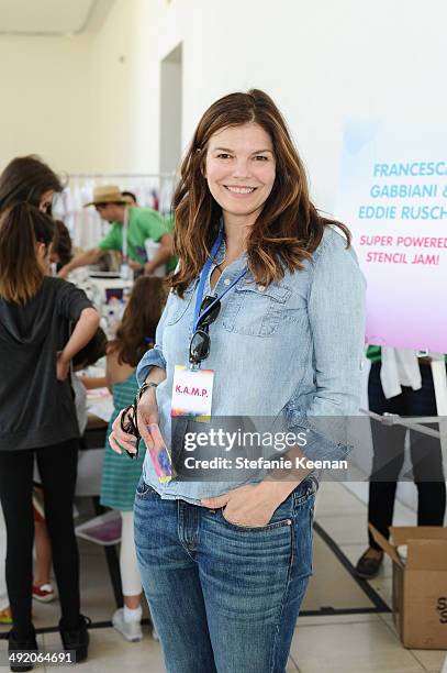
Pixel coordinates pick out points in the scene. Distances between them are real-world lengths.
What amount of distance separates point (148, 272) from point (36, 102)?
9.19m

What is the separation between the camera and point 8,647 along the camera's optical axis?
257 centimetres

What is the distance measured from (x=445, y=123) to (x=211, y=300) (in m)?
2.17

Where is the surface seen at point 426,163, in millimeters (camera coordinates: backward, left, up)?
(-2375, -577, 491)

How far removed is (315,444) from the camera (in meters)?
1.25

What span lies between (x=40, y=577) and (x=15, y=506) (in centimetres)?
71

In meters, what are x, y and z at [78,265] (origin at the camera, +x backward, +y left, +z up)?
(-5.49, 0.95, 0.46)

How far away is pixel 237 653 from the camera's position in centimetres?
134

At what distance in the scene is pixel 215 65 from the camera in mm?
6391

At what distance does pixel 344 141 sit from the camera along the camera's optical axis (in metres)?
2.67

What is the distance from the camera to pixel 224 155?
137 cm

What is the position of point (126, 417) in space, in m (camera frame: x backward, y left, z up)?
(-1.44, 0.17, -0.14)

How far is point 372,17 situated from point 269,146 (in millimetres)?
2644

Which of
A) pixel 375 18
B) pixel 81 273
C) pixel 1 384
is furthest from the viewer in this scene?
pixel 81 273

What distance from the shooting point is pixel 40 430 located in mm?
2395

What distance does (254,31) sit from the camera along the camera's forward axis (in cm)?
544

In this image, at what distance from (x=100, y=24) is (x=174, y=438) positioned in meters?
12.3

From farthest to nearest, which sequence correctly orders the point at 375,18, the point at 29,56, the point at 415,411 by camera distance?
the point at 29,56 > the point at 375,18 > the point at 415,411

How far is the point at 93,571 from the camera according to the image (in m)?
3.27

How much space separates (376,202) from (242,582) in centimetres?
153

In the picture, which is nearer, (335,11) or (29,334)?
(29,334)

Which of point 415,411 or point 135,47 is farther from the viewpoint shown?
point 135,47

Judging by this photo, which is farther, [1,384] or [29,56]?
[29,56]
